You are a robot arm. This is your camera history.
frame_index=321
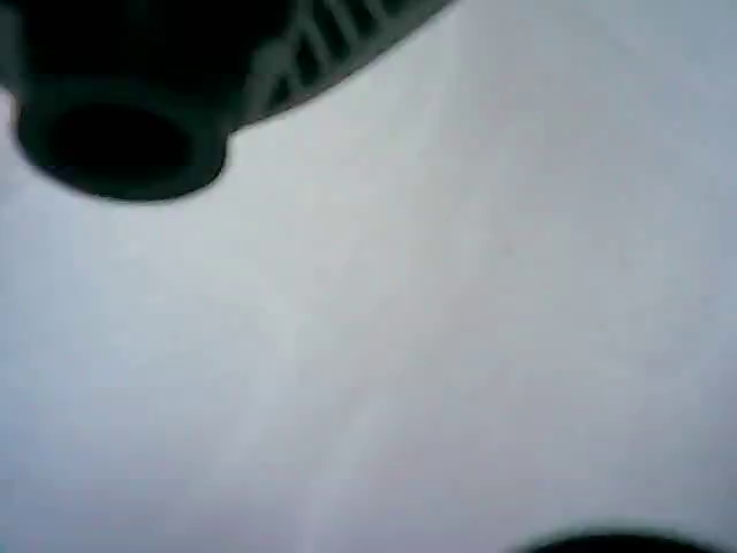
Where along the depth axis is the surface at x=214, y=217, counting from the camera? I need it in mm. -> 207 mm.
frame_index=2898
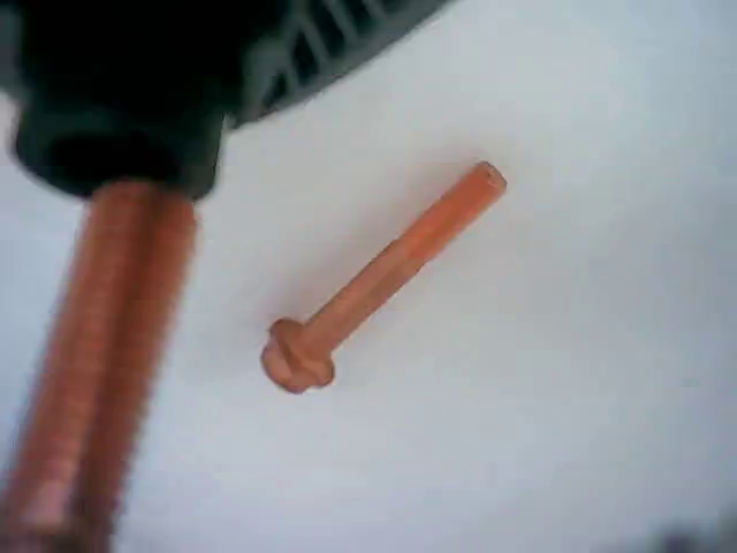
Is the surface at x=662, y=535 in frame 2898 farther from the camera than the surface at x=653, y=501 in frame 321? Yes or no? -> No.
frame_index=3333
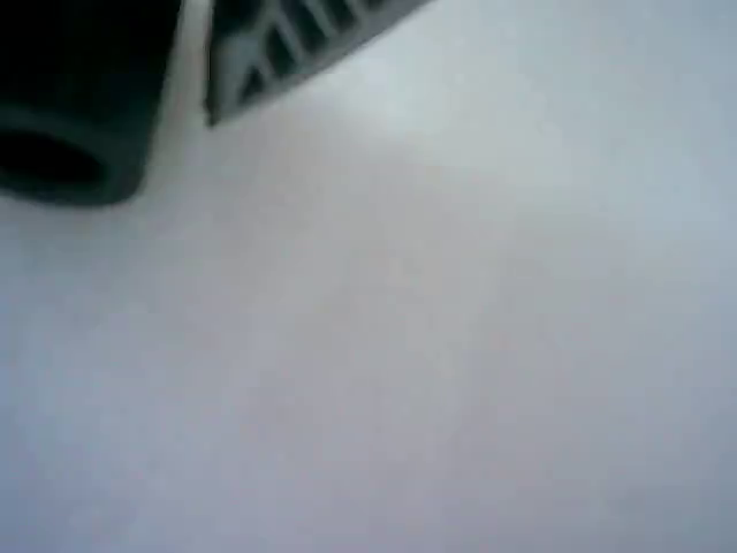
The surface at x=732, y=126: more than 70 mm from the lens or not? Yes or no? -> Yes.
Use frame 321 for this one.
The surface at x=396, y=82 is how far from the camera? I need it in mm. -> 190 mm.
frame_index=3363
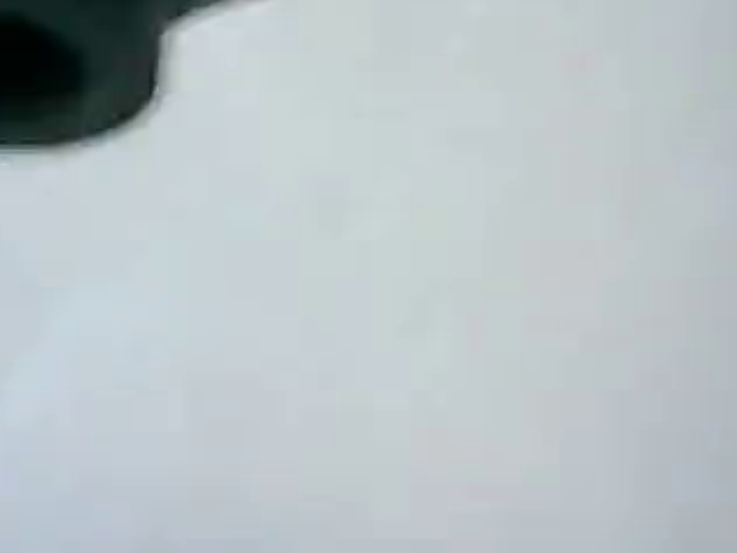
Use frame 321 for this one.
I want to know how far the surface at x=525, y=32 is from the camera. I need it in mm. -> 185 mm.
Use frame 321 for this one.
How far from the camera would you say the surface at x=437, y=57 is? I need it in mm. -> 188 mm.
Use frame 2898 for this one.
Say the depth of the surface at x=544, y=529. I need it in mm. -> 201 mm.
